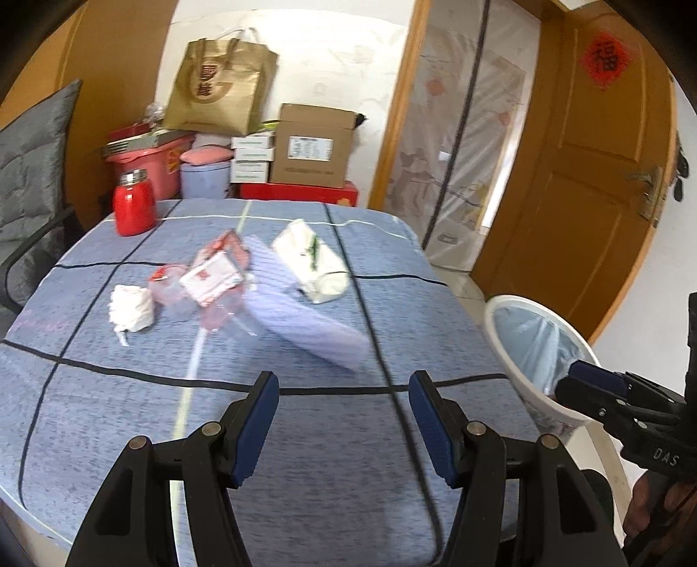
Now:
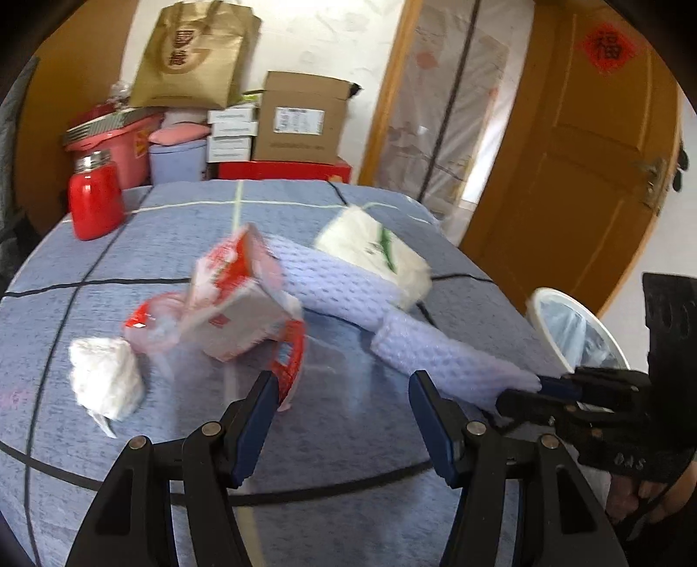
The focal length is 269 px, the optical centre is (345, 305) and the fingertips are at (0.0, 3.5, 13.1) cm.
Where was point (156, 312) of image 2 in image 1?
[169, 274]
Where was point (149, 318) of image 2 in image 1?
[164, 276]
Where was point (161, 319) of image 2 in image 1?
[172, 280]
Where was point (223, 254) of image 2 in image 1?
[214, 245]
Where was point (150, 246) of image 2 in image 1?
[173, 244]
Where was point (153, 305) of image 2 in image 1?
[168, 270]
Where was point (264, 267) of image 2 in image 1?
[238, 258]
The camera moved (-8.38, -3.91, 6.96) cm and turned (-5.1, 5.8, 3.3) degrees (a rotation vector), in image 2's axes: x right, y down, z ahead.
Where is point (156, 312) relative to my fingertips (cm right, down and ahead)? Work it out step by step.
Same point in image 1: (169, 274)
Lens distortion: too large to triangulate
Depth ≈ 11.5 cm
Right of the camera ≈ -9.9 cm
Down from the camera ≈ 0.4 cm
Offset = (right, down, depth) − fingertips = (-9.9, 0.4, 11.5) − (0.0, 3.5, 13.1) = (-9.9, -3.1, -1.6) cm
If I closed now, would that point be between the fingertips? no
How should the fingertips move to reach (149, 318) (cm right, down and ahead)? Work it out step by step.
Same point in image 1: (164, 276)
Lens distortion: too large to triangulate
Depth ≈ 11.3 cm
Right of the camera ≈ -10.3 cm
Down from the camera ≈ 0.7 cm
Offset = (right, down, depth) − fingertips = (-10.3, 0.7, 11.3) − (0.0, 3.5, 13.1) = (-10.3, -2.8, -1.8) cm
If I closed now, would that point be between the fingertips? no
